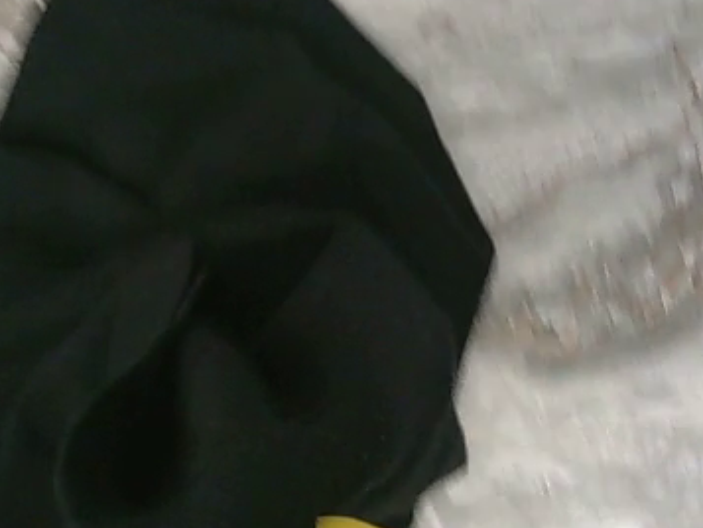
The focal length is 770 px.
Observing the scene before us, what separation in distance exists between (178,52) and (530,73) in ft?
0.478

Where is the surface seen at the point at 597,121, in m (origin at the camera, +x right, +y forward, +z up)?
(0.099, 0.318, 0.058)

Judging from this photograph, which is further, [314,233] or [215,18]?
[215,18]

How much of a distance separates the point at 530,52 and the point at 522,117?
30mm

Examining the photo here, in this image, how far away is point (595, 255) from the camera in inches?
11.98

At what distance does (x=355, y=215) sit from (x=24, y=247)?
0.126m

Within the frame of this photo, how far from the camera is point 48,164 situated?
0.957ft

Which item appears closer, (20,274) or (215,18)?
(20,274)

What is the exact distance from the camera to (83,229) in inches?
11.18

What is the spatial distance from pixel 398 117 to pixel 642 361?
0.430 ft

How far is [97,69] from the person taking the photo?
31.6 cm

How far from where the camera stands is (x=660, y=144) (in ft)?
1.030

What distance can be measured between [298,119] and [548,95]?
0.347ft

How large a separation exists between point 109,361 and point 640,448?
19.3 centimetres

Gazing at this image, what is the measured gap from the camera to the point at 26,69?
33.6 centimetres

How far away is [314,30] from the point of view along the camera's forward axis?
32.5cm

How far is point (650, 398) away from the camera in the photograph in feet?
0.950

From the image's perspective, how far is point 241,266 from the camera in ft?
0.900

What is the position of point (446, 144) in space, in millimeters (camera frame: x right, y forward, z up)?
(38, 319, 49)

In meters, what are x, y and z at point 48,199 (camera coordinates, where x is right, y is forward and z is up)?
(-0.115, 0.285, 0.024)
